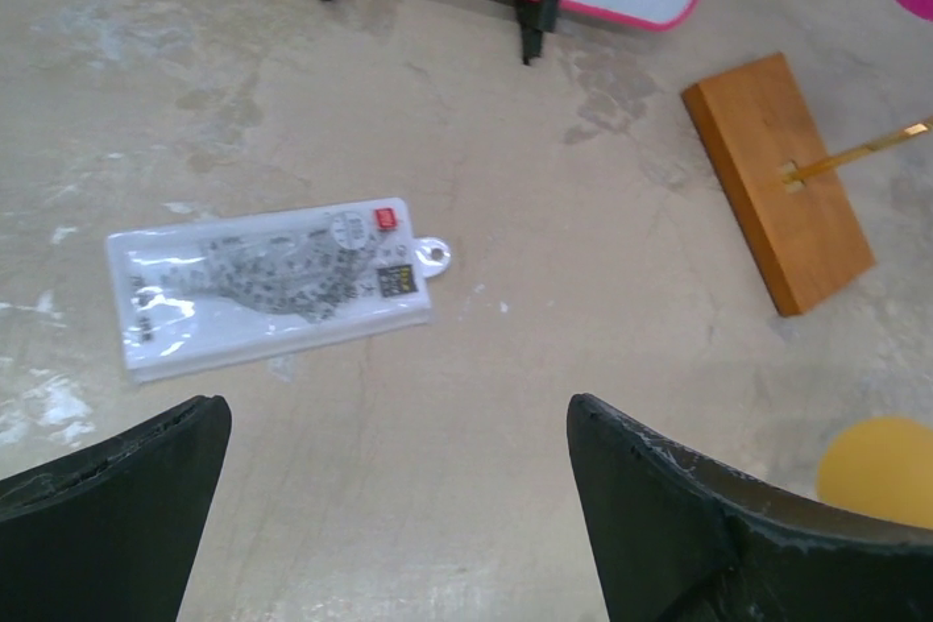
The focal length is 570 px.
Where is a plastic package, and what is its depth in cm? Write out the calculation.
Position in the image: (254, 286)
Edge pixels: (118, 309), (448, 254)
Apparent span = sqrt((448 - 118)^2 + (309 - 254)^2) = 335 px
True span: about 19.5 cm
Depth = focal length * true span / apparent span = 570 * 19.5 / 335 = 33.2 cm
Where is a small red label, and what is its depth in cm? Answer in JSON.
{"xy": [386, 219], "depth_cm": 35.6}
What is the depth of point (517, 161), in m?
0.406
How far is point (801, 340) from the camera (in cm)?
48.8
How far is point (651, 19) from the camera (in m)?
0.422
